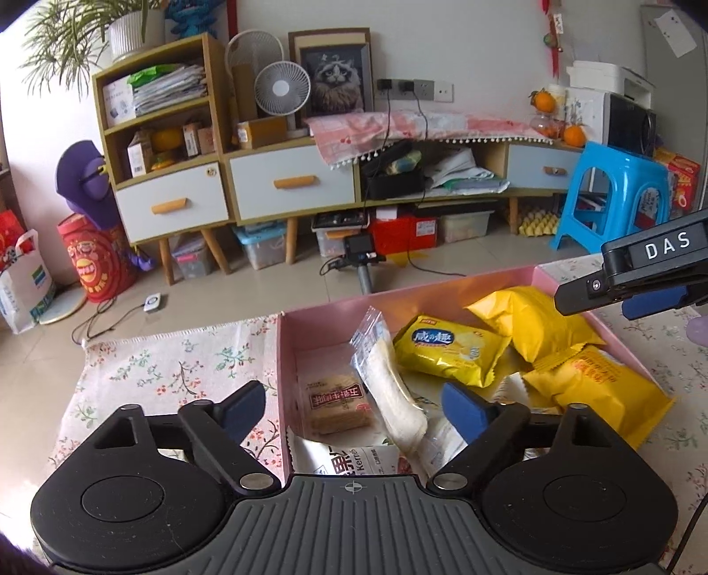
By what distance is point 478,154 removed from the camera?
1.104 metres

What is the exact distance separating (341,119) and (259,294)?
60.7 cm

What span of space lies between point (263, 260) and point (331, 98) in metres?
0.641

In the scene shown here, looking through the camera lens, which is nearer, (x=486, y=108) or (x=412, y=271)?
(x=412, y=271)

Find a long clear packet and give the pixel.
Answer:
(388, 384)

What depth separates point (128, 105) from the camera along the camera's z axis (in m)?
0.686

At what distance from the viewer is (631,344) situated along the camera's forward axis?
0.836 feet

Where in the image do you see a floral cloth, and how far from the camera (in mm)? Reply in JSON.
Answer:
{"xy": [176, 372], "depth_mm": 278}

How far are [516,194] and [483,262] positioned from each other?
312 mm

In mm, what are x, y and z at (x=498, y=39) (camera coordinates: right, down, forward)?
(607, -1122, 949)

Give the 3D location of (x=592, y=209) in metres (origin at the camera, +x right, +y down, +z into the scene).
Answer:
(1.021, -0.413, 1.108)

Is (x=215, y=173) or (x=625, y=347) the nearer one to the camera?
(x=625, y=347)

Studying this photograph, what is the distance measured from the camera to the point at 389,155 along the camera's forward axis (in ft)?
3.050

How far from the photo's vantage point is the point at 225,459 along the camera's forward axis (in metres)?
0.064

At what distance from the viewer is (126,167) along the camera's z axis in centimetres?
82.3

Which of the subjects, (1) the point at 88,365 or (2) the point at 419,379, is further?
(1) the point at 88,365

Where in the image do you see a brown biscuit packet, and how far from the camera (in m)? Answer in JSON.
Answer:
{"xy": [336, 407], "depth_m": 0.215}

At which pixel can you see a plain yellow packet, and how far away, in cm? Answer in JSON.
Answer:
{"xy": [531, 323], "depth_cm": 22.3}

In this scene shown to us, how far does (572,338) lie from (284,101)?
3.372ft

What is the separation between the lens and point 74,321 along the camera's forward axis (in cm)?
93.1

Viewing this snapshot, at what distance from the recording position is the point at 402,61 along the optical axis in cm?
99.4

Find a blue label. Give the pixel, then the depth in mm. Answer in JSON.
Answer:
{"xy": [433, 337], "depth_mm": 256}

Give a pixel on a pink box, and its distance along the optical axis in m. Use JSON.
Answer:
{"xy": [328, 308], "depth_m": 0.274}
